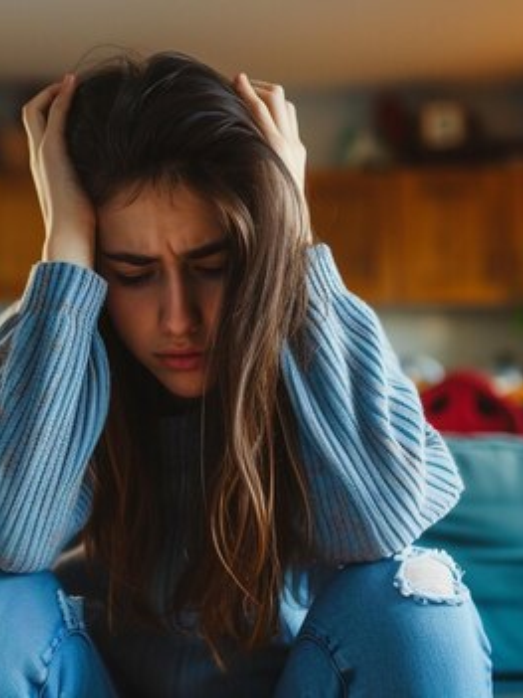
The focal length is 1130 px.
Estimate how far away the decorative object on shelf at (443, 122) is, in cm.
519.1
